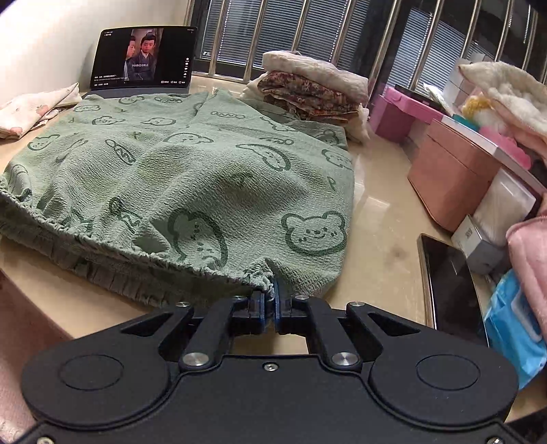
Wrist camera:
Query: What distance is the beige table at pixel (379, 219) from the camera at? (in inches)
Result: 11.4 inches
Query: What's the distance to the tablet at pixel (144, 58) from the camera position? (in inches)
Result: 19.8 inches
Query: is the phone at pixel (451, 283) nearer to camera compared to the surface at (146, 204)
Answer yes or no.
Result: no
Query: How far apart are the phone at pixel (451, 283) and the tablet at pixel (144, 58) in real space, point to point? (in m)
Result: 0.782 meters
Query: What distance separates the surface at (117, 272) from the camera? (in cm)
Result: 13.9 centimeters
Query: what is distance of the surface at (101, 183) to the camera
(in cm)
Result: 17.9 centimeters
